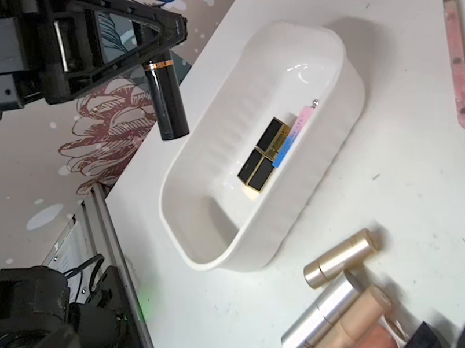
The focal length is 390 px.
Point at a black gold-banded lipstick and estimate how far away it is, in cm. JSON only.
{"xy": [168, 104], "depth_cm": 25.6}
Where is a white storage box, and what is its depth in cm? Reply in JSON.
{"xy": [319, 169], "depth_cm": 36.5}
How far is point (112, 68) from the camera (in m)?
0.237
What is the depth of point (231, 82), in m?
0.455
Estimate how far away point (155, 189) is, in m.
0.577
